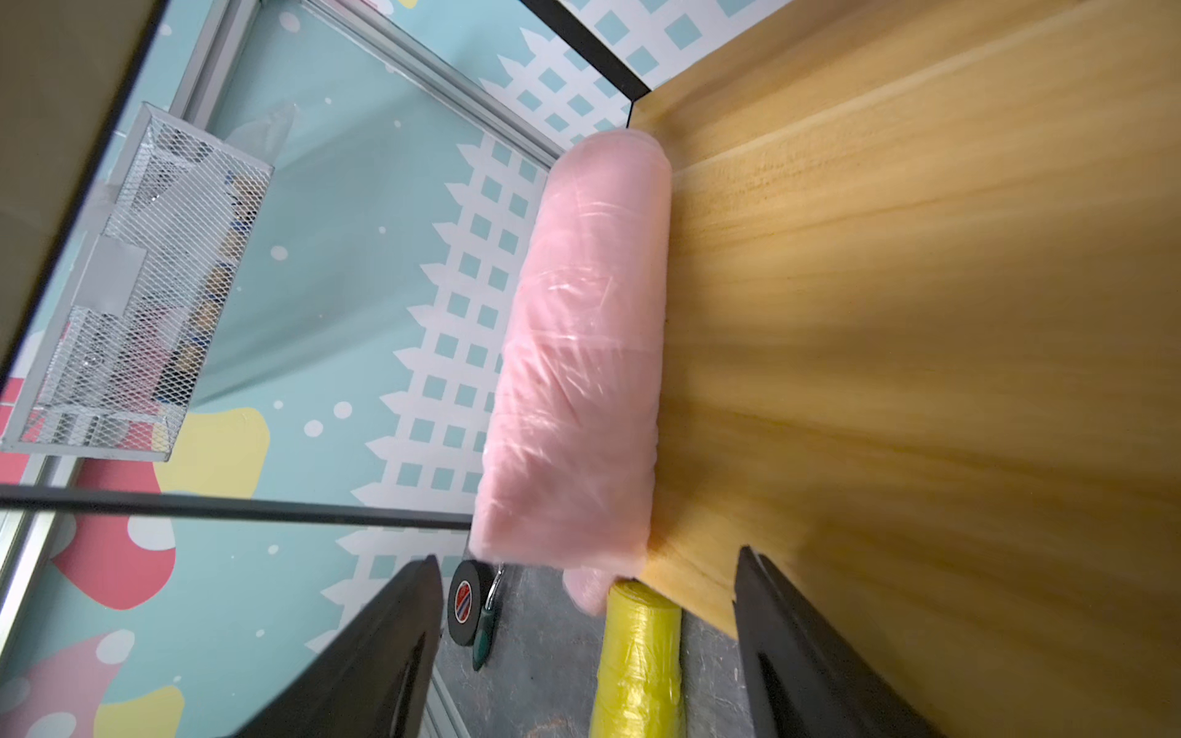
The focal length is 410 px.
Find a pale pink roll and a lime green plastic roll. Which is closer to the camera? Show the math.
Pale pink roll: pixel (543, 513), depth ≈ 12.1 cm
Lime green plastic roll: pixel (637, 698), depth ≈ 27.5 cm
Comparison: 12.1 < 27.5
Closer: pale pink roll
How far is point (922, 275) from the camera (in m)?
0.10
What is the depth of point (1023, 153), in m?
0.09
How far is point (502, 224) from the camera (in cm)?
66.5
